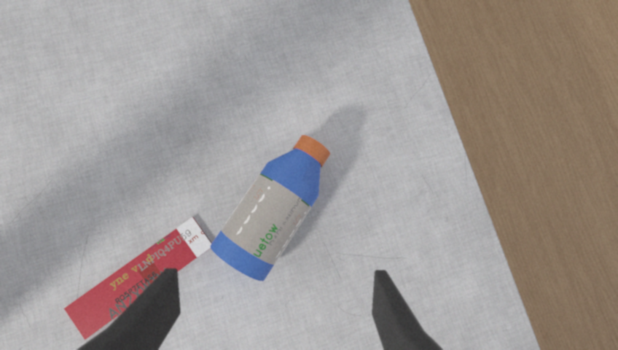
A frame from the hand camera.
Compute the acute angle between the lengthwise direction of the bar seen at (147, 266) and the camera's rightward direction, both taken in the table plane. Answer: 37 degrees
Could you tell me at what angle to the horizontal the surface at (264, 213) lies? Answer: 7 degrees
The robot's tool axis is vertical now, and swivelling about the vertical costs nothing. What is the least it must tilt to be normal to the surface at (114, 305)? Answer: 0 degrees
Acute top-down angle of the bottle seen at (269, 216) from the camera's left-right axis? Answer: 57 degrees
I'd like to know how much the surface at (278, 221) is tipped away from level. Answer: 22 degrees
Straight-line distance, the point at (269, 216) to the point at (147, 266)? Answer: 5 inches
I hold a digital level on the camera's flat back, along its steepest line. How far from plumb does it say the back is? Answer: 81 degrees
